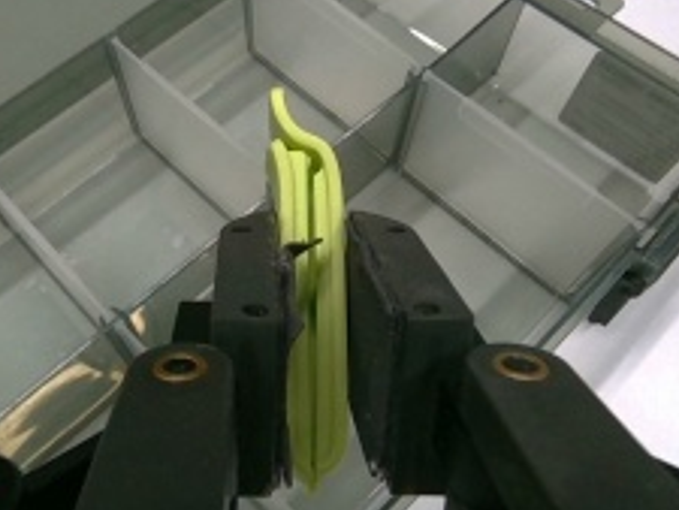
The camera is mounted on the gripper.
How far back is point <611, 134> relative to point <469, 104>, as seen by the camera? (in centimeters) 3.7 centimetres.
How far back is point <641, 312> relative to point <86, 297>, as seen by the camera? (in centimeters) 5.1 centimetres.
How far back is point <457, 34> relative to point <430, 508>, as seen by the camera? (in centimeters) 5.6 centimetres.
What's the z-distance of point <414, 125> from the camera? (in centimeters) 18.4 centimetres.
how far away is point <469, 104> from point <86, 297>
(in centimeters) 10.2 centimetres.
How far do you reckon point <430, 508> is from point <414, 125>? (in centimeters) 10.0 centimetres.
What distance separates point <457, 34> from point <611, 134>? (in centimeters) 5.7 centimetres.
